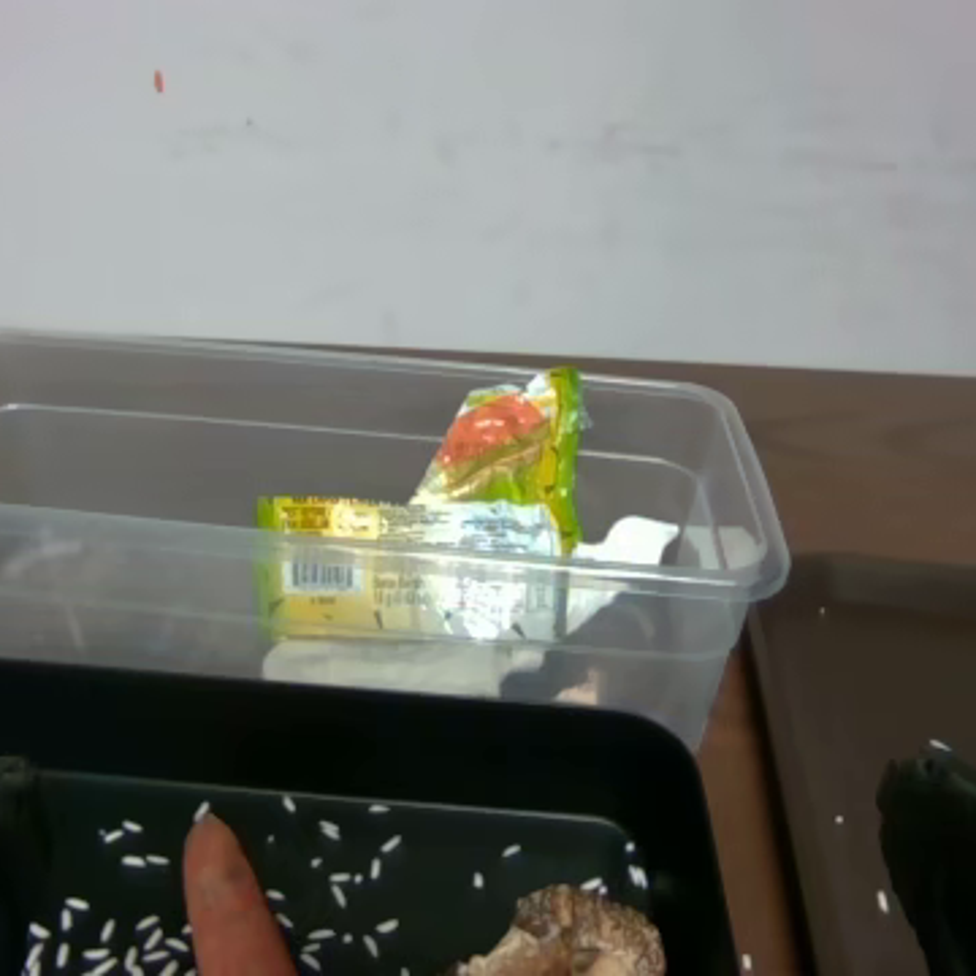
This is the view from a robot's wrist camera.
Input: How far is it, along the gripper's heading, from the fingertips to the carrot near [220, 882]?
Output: 100 mm ahead.
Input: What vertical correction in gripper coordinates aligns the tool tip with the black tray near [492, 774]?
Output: Shift 135 mm down.
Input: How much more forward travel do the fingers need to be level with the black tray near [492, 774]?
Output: About 144 mm, forward only.
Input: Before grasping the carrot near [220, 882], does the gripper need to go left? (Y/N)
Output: Y.
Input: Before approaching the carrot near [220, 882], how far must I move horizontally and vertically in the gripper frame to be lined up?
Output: The gripper should go 70 mm left and 133 mm down.
